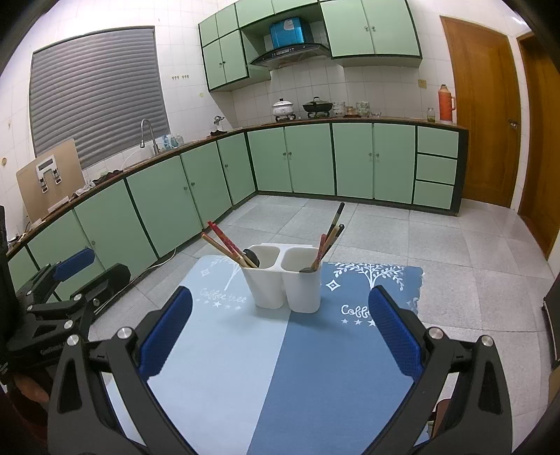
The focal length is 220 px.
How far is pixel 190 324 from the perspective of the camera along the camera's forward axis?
416 mm

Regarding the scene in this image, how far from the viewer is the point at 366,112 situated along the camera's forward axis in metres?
1.524

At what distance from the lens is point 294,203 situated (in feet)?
6.944

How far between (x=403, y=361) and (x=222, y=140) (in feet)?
6.883

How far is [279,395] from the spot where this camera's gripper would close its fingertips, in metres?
0.270

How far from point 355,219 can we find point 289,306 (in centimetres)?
139.5

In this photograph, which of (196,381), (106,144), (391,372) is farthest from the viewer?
(106,144)

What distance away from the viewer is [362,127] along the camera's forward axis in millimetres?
1528

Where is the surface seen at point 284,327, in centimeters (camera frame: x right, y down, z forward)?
(0.7, 19.4, 39.0)

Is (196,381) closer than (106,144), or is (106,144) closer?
(196,381)

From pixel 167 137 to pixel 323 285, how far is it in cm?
215.2

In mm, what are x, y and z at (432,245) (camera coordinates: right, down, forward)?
(1050, 118, 1220)

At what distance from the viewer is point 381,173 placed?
1.644m

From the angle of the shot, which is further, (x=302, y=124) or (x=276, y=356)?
(x=302, y=124)

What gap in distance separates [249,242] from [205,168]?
75.9 centimetres

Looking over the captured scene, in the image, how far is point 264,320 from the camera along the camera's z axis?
0.411 m

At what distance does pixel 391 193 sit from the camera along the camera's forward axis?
168.2 centimetres

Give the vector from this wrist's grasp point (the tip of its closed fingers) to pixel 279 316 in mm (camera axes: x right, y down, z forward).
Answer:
(-5, 144, 287)

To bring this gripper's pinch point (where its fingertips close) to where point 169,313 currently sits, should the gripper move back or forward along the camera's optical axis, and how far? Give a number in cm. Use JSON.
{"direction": "back", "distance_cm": 4.4}

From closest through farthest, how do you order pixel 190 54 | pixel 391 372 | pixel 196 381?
pixel 391 372 < pixel 196 381 < pixel 190 54

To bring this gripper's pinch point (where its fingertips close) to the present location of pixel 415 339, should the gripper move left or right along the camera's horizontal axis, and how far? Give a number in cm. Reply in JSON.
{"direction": "right", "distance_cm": 5.3}

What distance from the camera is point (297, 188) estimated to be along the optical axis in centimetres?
217.3

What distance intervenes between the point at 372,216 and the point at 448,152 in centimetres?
87.1

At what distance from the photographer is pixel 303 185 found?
83.25 inches

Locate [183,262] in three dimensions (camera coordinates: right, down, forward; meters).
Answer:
(-0.750, 0.257, 1.517)

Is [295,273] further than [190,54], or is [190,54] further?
[190,54]

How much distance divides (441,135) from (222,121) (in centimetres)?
243.7
